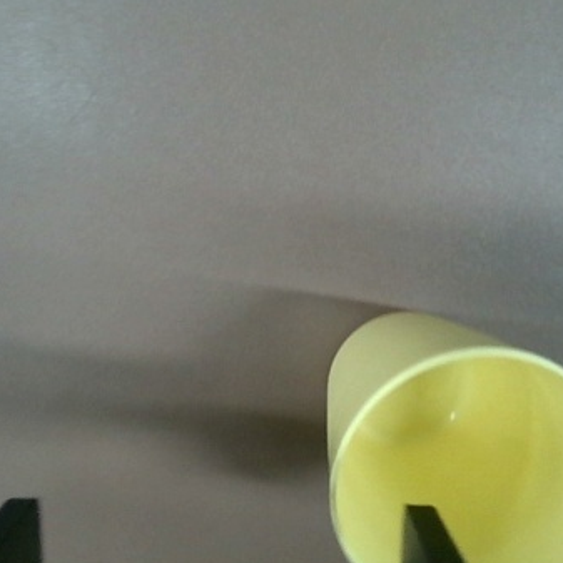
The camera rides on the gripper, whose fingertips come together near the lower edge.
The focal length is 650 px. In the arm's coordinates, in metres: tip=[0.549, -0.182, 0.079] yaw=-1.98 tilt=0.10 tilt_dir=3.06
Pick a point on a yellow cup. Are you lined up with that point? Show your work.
Yellow cup: pixel (451, 420)
Where the gripper would land: (228, 424)
Error right in the picture ≈ 0.083 m
Error up in the picture ≈ 0.001 m
Picture right, in the arm's axes = (cos(yaw), sin(yaw)) = (cos(-1.98), sin(-1.98)) = (-0.398, -0.917)
Picture up, in the arm's axes = (-sin(yaw), cos(yaw)) = (0.917, -0.398)
Move = error right * picture right + error up * picture up = 0.083 * (-0.398, -0.917) + 0.001 * (0.917, -0.398) = (-0.032, -0.077) m
Target = tip + move = (0.549, -0.182) + (-0.032, -0.077) = (0.517, -0.259) m
Distance to move = sqrt((-0.032)^2 + (-0.077)^2) = 0.083 m
Lined up (within 0.02 m)? 0.083 >= 0.02, so no
